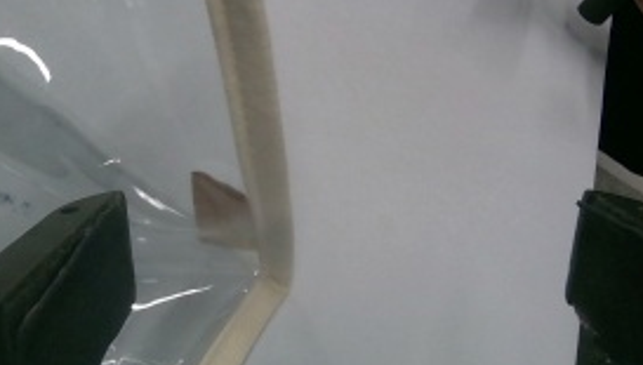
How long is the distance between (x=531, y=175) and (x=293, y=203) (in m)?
0.152

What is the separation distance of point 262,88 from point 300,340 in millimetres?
99

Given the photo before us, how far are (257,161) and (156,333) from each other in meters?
0.072

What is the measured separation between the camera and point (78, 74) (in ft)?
0.640

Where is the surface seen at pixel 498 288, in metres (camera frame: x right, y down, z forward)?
(0.077, 0.046, 0.225)

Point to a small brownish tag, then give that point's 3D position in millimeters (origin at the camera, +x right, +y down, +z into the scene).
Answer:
(220, 210), at (-27, 7, 133)

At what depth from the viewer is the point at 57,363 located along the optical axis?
6.7 cm

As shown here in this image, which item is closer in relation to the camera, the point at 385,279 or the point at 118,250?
the point at 118,250

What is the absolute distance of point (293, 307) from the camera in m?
0.177

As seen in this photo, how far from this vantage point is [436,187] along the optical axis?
0.811ft

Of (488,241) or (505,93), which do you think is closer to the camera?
(488,241)

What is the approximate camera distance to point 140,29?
0.731ft

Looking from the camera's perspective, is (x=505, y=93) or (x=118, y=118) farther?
(x=505, y=93)

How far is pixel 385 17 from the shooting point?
316 mm

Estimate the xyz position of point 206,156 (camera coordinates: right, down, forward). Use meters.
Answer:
(-0.045, -0.010, 0.198)

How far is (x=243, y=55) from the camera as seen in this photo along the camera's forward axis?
0.099 meters

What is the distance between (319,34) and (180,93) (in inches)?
3.84

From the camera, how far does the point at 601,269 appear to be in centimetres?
8.6
